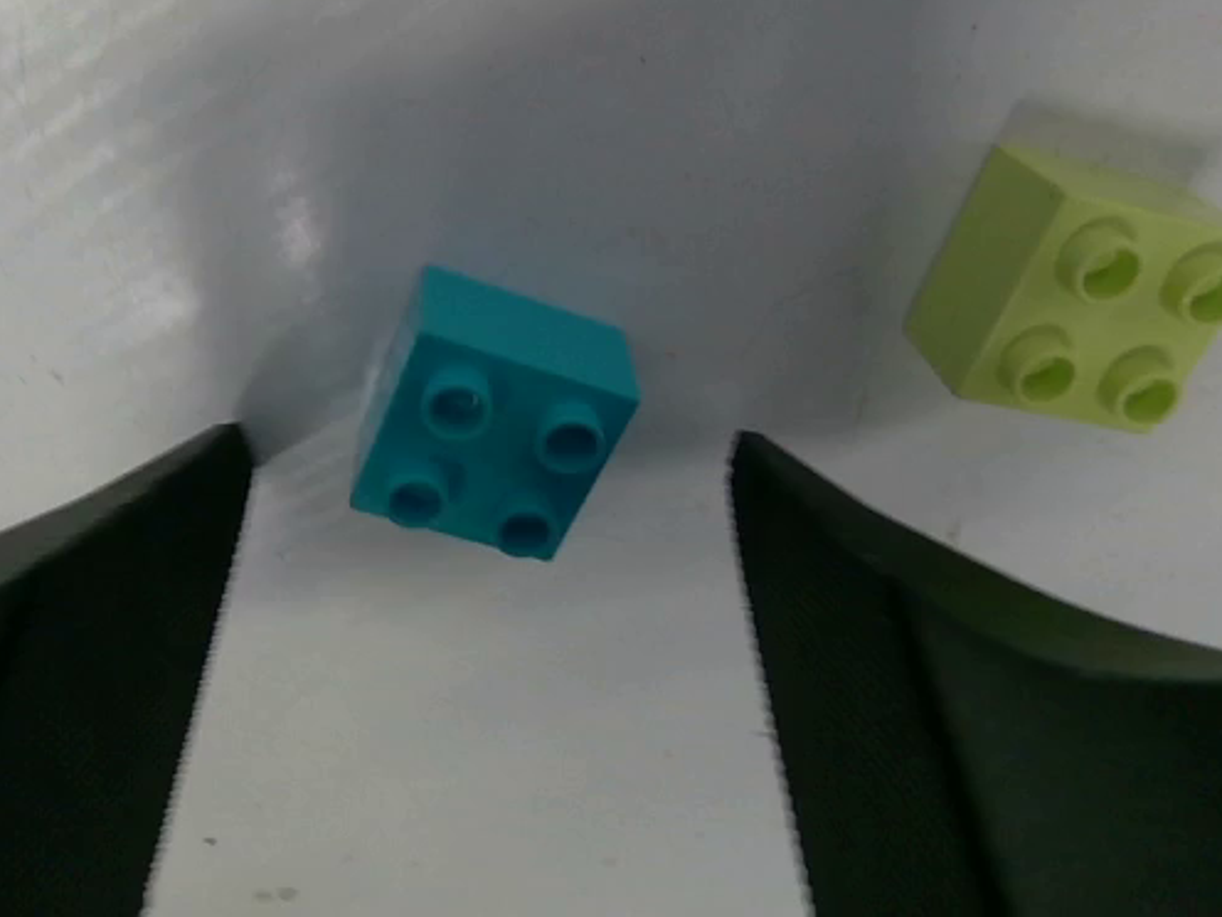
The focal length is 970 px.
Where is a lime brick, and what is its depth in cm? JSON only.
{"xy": [1092, 316], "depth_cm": 12.5}
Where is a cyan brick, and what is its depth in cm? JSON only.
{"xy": [493, 449], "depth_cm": 13.2}
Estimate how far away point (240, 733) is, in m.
0.19
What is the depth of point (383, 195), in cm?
13.1
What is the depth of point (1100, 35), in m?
0.12
